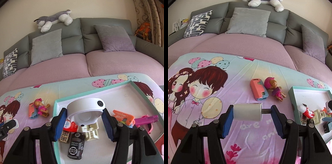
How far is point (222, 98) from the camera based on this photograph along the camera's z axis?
0.20m

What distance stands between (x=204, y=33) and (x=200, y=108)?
3.207 feet

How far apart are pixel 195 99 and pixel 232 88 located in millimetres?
121

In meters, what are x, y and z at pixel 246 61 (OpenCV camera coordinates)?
(-0.017, -0.086, 0.325)

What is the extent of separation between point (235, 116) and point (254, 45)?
47.5cm

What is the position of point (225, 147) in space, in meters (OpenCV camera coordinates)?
(-0.056, 0.143, 0.119)

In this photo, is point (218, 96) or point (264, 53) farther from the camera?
point (264, 53)

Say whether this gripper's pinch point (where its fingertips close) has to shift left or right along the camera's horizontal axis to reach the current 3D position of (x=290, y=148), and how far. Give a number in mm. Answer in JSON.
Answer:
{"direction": "right", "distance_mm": 26}

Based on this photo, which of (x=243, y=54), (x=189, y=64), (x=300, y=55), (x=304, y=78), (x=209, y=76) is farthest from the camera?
(x=300, y=55)

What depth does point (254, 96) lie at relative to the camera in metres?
0.22

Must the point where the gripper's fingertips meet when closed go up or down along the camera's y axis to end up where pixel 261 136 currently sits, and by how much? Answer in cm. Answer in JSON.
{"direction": "down", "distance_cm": 8.5}

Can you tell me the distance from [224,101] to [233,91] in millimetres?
39

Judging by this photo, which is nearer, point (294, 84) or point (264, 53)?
point (294, 84)

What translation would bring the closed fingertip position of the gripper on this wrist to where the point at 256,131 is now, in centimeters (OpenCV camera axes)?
(1.2, 7.4, 2.8)

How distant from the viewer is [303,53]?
0.61 m

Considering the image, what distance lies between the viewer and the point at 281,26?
690 mm

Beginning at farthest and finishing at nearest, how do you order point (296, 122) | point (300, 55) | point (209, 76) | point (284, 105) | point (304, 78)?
point (300, 55), point (304, 78), point (209, 76), point (284, 105), point (296, 122)

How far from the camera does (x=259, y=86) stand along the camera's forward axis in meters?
0.23

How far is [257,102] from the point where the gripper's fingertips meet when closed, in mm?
83

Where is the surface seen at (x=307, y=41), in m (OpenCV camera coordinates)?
(0.603, -0.445, 0.579)

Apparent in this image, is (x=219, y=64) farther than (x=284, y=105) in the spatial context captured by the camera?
Yes

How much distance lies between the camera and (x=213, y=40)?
49.8 cm

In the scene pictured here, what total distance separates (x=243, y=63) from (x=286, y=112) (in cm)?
24.0

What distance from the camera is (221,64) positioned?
29.5 cm

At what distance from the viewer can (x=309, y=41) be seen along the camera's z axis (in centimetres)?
56.7

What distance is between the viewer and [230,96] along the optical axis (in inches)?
8.20
